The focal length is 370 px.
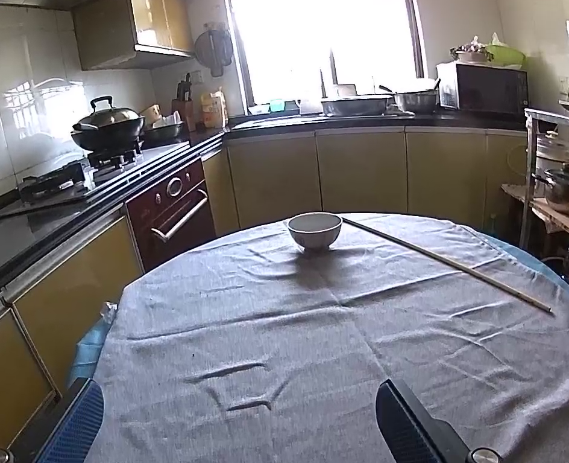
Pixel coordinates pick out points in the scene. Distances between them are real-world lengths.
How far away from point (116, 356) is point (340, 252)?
47.5cm

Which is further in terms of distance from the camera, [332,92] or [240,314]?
[332,92]

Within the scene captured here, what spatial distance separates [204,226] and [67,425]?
1.319m

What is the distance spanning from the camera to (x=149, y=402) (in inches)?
16.23

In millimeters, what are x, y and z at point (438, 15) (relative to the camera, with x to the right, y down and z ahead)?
(983, -1352, 1881)

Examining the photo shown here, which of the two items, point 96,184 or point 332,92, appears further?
point 332,92

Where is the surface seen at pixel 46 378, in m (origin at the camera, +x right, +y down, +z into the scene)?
(-0.431, 0.259, 0.533)

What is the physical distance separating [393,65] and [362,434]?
89.82 inches

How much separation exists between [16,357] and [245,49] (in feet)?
7.182

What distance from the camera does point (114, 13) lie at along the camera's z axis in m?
1.352

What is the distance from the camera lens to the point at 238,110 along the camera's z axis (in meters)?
2.244

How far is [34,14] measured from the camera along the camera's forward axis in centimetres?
110.9

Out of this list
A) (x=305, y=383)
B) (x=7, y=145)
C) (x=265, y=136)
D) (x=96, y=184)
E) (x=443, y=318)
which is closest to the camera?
(x=305, y=383)

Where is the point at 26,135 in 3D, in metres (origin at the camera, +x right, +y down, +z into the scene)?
(-0.959, -0.406, 1.138)

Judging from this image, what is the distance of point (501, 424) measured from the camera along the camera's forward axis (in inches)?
12.65

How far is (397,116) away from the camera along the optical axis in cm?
169.8

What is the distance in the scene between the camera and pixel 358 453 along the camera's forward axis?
0.324m

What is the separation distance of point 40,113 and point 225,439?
144.7cm

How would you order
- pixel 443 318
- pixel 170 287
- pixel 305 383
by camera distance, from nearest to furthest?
pixel 305 383
pixel 443 318
pixel 170 287

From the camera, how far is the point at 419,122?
5.347 feet

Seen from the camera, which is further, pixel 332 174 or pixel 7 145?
pixel 332 174

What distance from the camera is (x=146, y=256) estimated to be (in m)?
0.946

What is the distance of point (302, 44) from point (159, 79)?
92.8cm
